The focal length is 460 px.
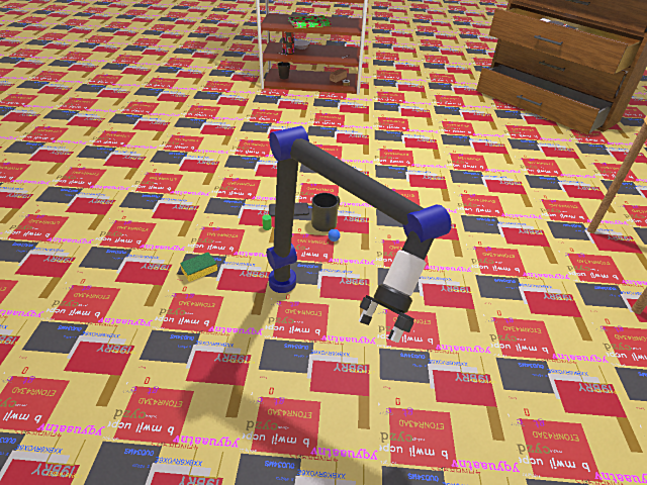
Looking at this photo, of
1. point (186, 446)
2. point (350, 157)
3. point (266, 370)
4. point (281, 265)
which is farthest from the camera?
point (350, 157)

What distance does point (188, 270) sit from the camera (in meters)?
1.42

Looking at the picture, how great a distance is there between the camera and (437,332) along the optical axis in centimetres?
131.5

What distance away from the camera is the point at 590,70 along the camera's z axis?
7.231 feet

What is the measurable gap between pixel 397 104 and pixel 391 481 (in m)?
1.93

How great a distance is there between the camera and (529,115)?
240.1 centimetres

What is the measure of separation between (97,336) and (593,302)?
146.8 cm

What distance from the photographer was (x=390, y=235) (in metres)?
1.63

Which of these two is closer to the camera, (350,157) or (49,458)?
(49,458)

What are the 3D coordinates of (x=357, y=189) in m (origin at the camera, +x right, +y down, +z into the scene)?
(0.071, -0.111, 0.963)

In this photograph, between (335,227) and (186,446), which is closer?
(186,446)

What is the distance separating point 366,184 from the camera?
3.133ft

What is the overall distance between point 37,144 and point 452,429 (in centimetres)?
201.3

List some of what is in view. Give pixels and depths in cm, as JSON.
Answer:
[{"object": "sponge", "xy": [198, 266], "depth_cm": 143.7}, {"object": "mug", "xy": [325, 215], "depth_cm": 158.9}]

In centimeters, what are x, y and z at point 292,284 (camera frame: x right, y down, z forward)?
(-9.4, 12.8, 140.2)

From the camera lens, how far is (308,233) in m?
1.63

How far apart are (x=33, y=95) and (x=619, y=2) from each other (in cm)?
283.5

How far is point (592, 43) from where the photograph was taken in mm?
2027
